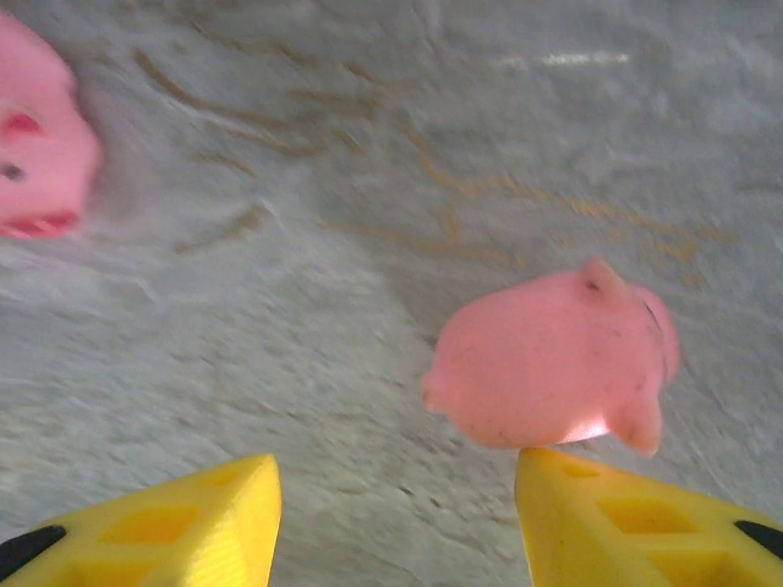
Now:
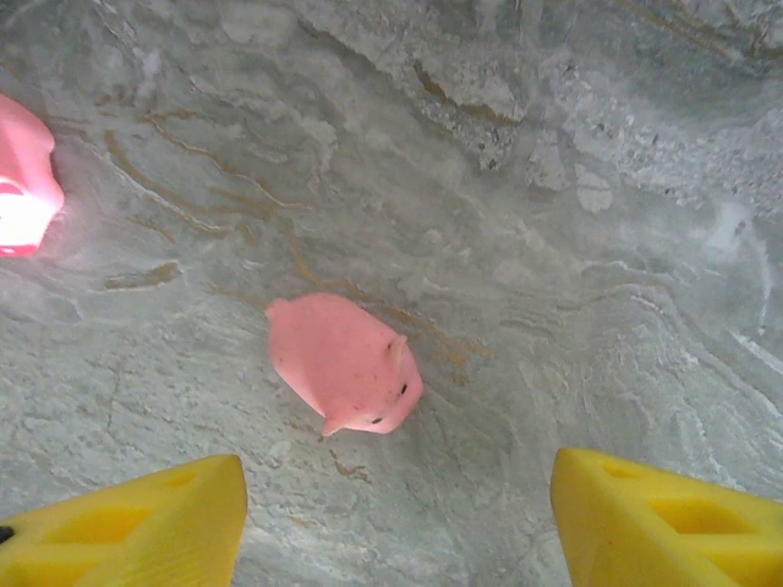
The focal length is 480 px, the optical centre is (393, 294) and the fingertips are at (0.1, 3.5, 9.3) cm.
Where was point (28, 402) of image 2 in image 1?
[110, 425]
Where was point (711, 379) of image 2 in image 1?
out of view
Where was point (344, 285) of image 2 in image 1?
[498, 182]
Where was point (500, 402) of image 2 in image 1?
[759, 301]
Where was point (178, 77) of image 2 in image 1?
out of view
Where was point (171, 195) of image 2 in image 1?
[237, 113]
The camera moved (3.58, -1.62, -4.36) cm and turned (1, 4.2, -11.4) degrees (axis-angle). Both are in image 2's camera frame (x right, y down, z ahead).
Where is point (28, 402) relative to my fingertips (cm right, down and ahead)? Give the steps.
Same point in image 1: (110, 425)
Lens distortion: small, but there's too little parallax to triangulate reliably
Depth: about 15.0 cm
Right of the camera: about -11.6 cm
Down from the camera: about 3.5 cm
Offset = (right, down, depth) - fingertips = (-11.6, 3.5, 15.0) - (0.1, 3.5, 9.3) = (-11.7, 0.0, 5.7) cm
Between the fingers? no
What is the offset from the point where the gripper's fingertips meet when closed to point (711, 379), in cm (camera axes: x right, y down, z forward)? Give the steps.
Same point in image 1: out of view, so can't triangulate
Depth: about 15.3 cm
Right of the camera: about 10.3 cm
Down from the camera: about 2.8 cm
Offset = (right, down, depth) - fingertips = (10.3, 2.8, 15.3) - (0.1, 3.5, 9.3) = (10.2, -0.7, 6.0) cm
Between the fingers? no
